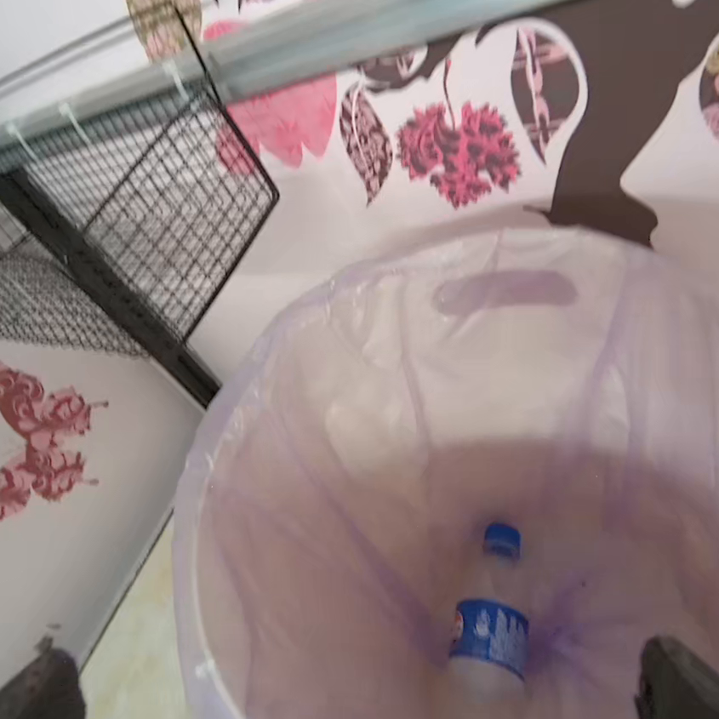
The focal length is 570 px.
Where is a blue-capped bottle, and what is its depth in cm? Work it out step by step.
Pixel: (480, 687)
Edges: (448, 638), (527, 656)
Size in pixels = sqrt((527 - 448)^2 + (656 - 638)^2) = 81 px
Physical size ≈ 5.9 cm
Distance from the camera = focal length * physical size / size in pixels = 570 * 5.9 / 81 = 41.5 cm
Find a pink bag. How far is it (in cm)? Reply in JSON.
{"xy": [514, 376], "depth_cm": 38.7}
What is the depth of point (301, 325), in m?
0.347
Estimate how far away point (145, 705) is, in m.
0.582
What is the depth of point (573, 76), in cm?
31.7
